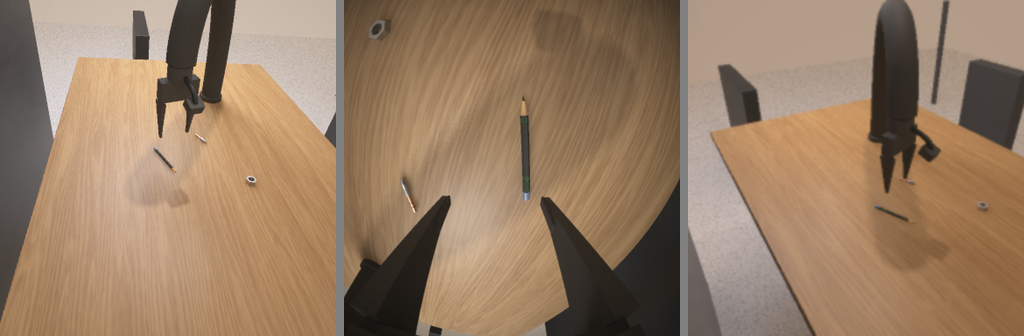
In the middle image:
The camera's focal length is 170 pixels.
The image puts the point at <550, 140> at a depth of twenty centimetres.
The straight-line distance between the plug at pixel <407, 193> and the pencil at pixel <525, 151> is seventeen centimetres.
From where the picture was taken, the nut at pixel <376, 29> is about twelve centimetres away.
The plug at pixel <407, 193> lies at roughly twenty-one centimetres from the camera.
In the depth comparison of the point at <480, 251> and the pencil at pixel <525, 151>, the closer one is the pencil at pixel <525, 151>.
